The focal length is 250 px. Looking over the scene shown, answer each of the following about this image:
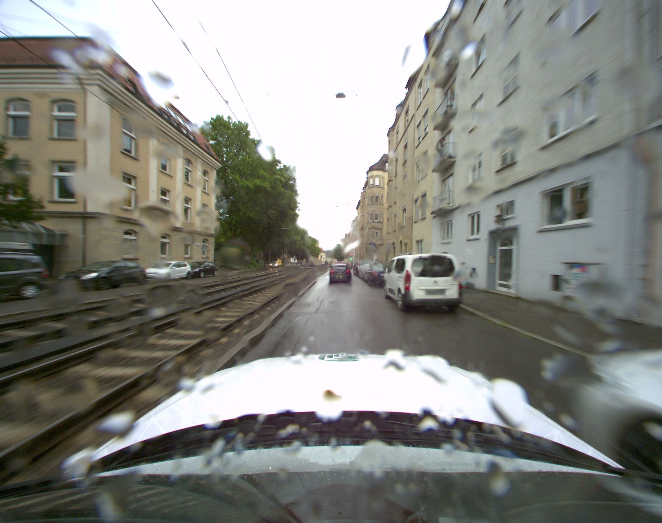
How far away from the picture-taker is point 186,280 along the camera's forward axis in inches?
755

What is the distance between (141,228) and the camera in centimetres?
2060

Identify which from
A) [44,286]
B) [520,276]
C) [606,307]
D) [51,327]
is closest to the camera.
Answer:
[51,327]

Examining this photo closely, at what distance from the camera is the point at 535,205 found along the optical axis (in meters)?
8.41

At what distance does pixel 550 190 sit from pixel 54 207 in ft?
91.5

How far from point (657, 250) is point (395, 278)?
5703mm

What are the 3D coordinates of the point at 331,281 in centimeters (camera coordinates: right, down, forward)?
(-28, 147, 1740)

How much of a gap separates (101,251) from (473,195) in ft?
77.7

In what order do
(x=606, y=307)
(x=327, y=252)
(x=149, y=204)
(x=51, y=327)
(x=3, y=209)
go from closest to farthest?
(x=51, y=327)
(x=606, y=307)
(x=3, y=209)
(x=149, y=204)
(x=327, y=252)

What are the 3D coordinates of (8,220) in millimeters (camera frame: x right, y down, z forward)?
(-15694, -1883, 11894)

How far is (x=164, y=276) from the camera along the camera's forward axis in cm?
1694

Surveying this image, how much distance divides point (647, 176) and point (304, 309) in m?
8.79

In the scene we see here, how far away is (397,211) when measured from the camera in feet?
90.7

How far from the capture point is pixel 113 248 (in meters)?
18.0

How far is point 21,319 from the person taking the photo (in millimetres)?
5938

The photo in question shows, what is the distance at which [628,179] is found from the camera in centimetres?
570

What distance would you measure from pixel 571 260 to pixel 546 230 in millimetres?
1632

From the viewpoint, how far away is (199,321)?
21.0 feet

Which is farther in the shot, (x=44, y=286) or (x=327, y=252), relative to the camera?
(x=327, y=252)

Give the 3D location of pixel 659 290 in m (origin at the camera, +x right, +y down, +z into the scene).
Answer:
(6.72, 0.63, 5.14)

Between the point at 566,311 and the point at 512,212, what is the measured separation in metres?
4.36

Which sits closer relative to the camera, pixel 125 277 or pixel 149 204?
pixel 125 277

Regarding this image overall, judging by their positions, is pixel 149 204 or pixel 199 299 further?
pixel 149 204
